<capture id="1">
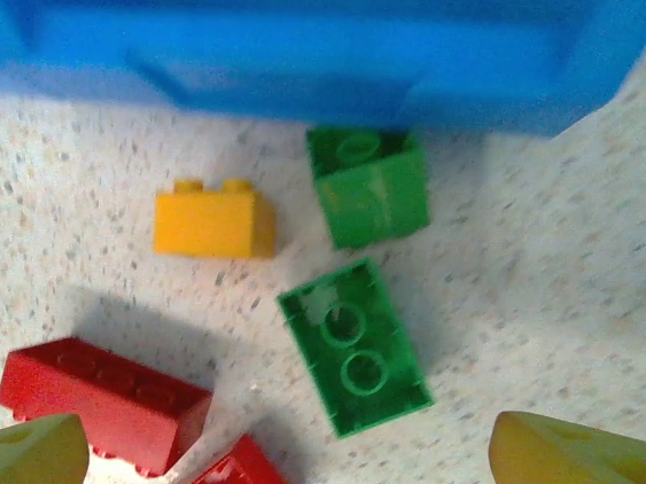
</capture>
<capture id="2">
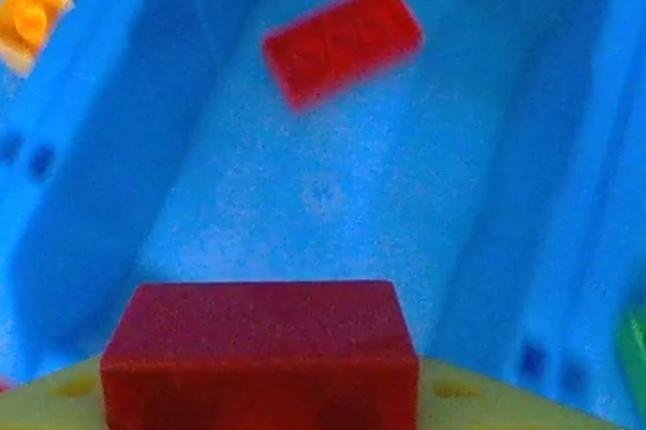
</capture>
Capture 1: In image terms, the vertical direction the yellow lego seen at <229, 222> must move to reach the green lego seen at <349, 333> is down.
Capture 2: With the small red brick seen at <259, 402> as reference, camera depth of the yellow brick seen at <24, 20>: farther.
